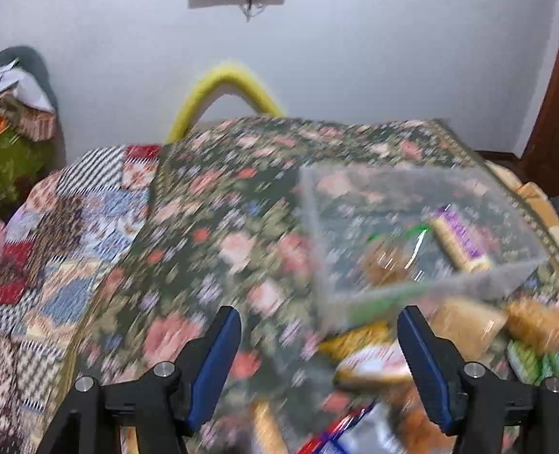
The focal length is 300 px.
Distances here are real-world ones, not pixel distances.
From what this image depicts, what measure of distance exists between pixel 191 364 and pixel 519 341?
0.299 meters

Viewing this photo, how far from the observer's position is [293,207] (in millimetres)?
376

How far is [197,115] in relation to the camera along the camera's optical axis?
1.303m

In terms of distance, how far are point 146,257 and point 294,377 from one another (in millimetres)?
227

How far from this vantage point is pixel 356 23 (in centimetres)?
110.7

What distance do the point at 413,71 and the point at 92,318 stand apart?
5.447ft

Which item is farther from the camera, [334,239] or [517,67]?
[517,67]

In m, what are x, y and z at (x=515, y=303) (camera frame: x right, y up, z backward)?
(0.242, -0.080, -0.226)

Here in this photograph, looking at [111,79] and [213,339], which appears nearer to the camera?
[213,339]

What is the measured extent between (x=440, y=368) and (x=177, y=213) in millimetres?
401

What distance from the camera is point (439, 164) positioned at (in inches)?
19.81

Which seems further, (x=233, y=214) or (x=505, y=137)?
(x=505, y=137)

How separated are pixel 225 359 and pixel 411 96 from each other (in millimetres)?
1694

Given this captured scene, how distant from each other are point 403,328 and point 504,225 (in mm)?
305

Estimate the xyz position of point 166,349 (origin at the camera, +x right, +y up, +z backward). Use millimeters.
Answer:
(-110, -112, -247)

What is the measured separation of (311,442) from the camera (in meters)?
0.171

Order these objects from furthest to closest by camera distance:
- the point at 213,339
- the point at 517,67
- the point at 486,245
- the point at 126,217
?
the point at 517,67, the point at 126,217, the point at 486,245, the point at 213,339

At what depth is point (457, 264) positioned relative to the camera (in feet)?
0.946

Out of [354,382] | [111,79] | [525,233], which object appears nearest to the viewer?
[354,382]

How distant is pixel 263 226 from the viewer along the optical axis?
348mm

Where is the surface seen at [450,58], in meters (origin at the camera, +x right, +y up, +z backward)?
(0.911, 0.962, -1.242)

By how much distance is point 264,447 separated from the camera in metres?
0.165

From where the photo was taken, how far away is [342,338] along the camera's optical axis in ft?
0.784
